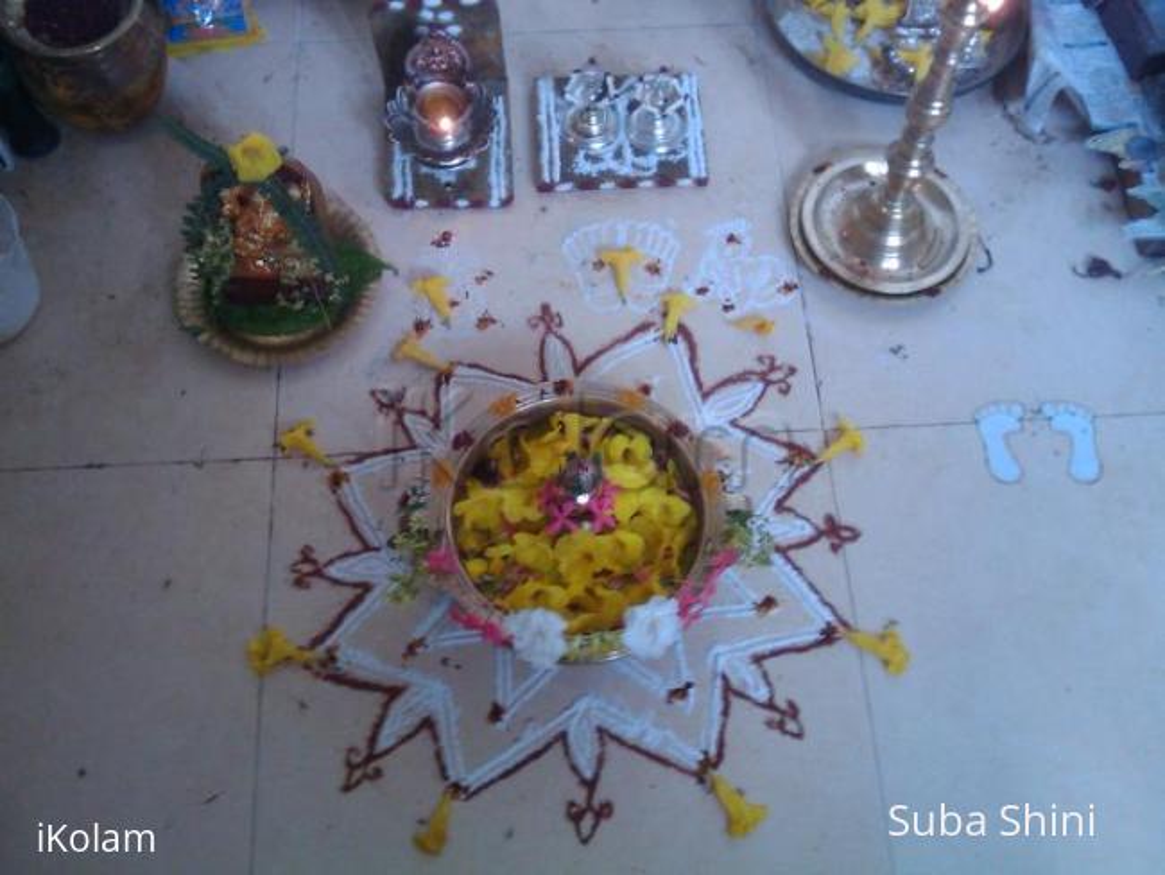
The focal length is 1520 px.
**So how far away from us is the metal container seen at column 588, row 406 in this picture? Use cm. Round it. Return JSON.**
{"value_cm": 104}

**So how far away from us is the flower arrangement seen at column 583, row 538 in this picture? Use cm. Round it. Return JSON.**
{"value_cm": 101}

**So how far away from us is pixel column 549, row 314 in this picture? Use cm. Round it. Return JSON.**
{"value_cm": 116}

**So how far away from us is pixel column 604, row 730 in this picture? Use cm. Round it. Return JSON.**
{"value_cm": 105}

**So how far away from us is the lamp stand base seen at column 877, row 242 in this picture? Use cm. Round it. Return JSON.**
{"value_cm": 116}

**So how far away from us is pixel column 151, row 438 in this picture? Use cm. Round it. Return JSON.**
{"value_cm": 112}

